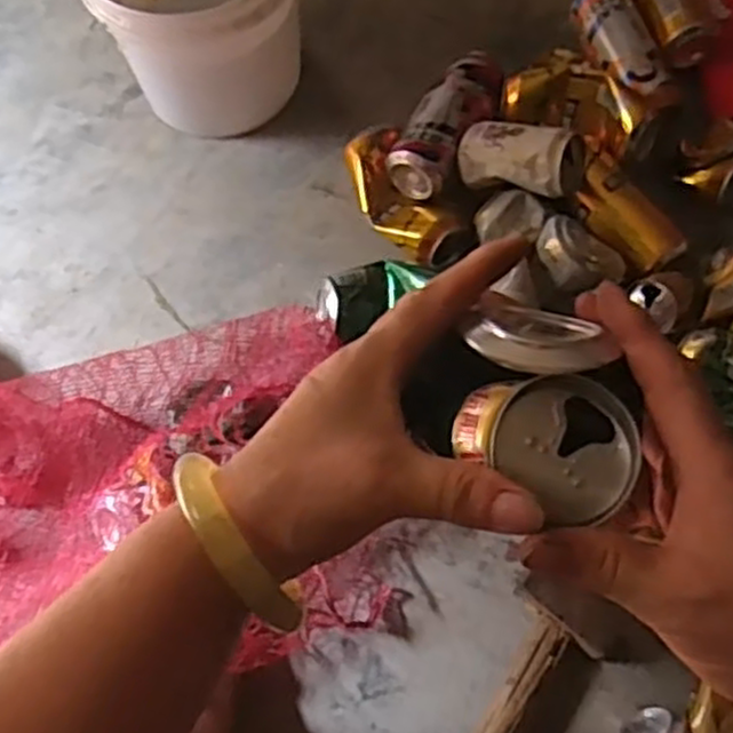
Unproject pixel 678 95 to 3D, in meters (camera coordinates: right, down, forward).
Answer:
(0.344, -0.297, 0.971)

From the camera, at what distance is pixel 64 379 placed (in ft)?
2.67

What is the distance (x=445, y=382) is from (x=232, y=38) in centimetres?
64.3

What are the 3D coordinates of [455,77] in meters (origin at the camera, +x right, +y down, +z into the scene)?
(0.095, -0.310, 0.943)

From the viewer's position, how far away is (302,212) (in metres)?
0.96

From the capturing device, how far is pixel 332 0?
1.07 meters

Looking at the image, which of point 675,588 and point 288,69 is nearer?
point 675,588

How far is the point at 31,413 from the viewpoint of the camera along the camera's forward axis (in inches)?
32.12

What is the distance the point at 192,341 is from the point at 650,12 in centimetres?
62.5

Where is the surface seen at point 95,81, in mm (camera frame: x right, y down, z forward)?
(-330, -345, 1051)

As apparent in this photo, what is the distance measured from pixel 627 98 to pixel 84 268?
61.0 centimetres

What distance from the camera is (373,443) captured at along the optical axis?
288mm

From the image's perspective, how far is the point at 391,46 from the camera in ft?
3.36

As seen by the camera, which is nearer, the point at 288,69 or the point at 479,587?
the point at 479,587

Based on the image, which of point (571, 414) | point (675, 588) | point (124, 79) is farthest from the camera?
point (124, 79)

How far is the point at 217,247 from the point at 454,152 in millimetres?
275

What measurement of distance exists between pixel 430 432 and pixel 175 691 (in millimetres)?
129

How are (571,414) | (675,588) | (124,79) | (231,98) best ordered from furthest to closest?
(124,79)
(231,98)
(571,414)
(675,588)

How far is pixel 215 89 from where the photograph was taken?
91.0 cm

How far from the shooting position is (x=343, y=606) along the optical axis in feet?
2.61

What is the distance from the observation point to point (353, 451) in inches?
11.23

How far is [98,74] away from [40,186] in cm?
16.7

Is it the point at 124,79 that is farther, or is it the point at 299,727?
the point at 124,79
